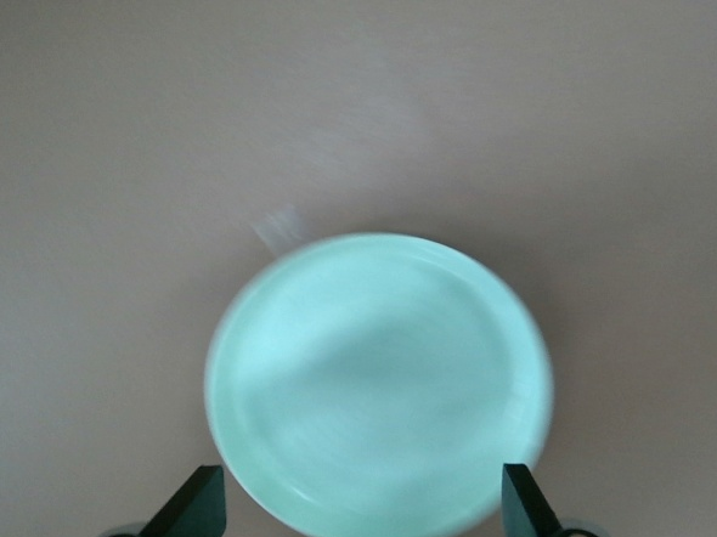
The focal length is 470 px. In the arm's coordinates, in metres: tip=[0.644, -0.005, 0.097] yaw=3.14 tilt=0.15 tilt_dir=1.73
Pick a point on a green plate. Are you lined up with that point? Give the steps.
Green plate: at (378, 391)
Going straight down, the gripper lands at: (369, 362)
Error right in the image ≈ 0.005 m
Error up in the image ≈ -0.018 m
Image right, in the arm's axes = (cos(yaw), sin(yaw)) = (cos(3.14), sin(3.14)) = (-1.000, 0.002)
Image up, in the arm's axes = (-sin(yaw), cos(yaw)) = (-0.002, -1.000)
Move = error right * image right + error up * image up = 0.005 * (-1.000, 0.002) + (-0.018) * (-0.002, -1.000) = (-0.005, 0.018) m
New position = tip + move = (0.644, -0.005) + (-0.005, 0.018) = (0.639, 0.013) m
Length of the move = sqrt((-0.005)^2 + 0.018^2) = 0.019 m
Lined up (within 0.02 m)? 0.019 < 0.02, so yes
